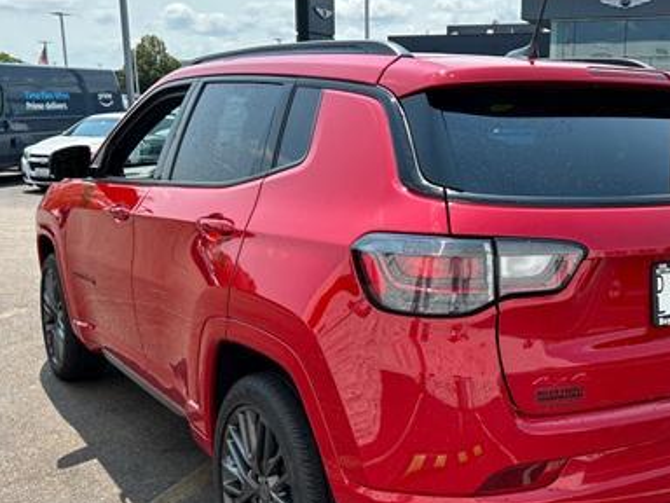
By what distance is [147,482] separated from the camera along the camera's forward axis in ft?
12.6

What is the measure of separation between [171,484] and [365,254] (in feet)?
6.67

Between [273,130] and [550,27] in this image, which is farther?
[550,27]

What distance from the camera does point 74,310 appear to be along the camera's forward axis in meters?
4.73

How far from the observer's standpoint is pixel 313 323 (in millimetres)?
2374

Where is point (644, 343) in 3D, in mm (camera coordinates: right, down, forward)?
(840, 248, 2250)

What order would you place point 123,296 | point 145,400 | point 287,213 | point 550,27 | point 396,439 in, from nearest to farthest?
point 396,439 < point 287,213 < point 123,296 < point 145,400 < point 550,27

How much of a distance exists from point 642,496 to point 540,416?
0.41m

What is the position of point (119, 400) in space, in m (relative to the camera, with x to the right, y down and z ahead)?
(-1.21, 0.85, 4.91)

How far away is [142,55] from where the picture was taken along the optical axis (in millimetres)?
79126

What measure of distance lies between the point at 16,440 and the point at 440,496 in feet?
9.46

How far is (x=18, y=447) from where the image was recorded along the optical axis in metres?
4.26

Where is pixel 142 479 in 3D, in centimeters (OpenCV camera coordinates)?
(-86, 102, 387)

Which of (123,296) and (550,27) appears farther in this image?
(550,27)

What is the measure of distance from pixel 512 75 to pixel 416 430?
1039 mm

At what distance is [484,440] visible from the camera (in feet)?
6.89

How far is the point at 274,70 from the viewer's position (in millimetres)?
3097

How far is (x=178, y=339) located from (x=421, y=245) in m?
1.49

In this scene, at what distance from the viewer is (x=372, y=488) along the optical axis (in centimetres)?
224

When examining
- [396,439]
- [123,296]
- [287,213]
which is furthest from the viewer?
[123,296]

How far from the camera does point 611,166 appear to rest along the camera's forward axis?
2.43 m

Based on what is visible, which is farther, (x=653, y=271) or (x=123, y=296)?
(x=123, y=296)

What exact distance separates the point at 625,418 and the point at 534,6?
45732mm
